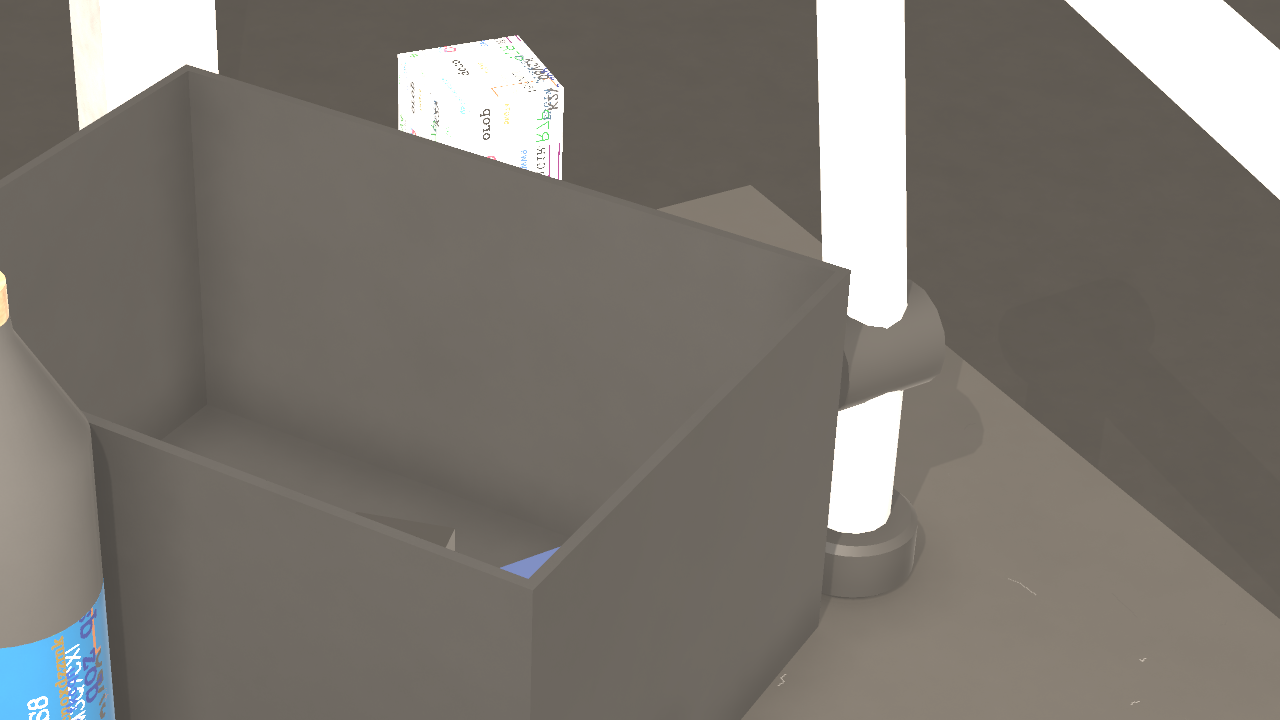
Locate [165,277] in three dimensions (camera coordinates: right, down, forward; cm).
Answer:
(-26.3, -4.6, 154.3)

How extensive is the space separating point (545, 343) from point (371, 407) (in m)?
0.14

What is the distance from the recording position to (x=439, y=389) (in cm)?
152.1

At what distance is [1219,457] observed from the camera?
3101 mm

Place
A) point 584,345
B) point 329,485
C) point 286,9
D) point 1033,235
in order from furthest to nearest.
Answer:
point 286,9, point 1033,235, point 329,485, point 584,345

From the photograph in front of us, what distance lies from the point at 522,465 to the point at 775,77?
7.819ft

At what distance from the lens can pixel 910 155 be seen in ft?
12.03

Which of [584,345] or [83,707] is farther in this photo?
[584,345]

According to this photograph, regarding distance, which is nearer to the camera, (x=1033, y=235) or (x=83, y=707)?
(x=83, y=707)

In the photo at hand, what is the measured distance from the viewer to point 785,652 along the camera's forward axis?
143.6cm

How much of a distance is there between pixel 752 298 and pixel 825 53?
0.13 m

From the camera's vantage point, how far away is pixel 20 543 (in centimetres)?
116.2

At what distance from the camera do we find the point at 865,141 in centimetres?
137.4

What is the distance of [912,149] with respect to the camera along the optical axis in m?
3.68

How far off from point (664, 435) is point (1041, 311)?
1.95m

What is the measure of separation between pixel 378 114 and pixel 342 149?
2.25 meters

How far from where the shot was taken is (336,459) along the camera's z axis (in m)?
1.58

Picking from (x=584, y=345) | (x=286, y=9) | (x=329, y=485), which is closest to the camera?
(x=584, y=345)

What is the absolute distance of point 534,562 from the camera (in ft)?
4.78

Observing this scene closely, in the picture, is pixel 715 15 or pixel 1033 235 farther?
pixel 715 15

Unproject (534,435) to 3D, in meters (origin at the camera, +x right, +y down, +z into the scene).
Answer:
(-0.057, 0.041, 1.501)

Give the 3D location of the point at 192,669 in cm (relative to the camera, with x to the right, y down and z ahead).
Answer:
(-20.3, 14.1, 126.3)

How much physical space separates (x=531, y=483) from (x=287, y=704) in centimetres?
30.8
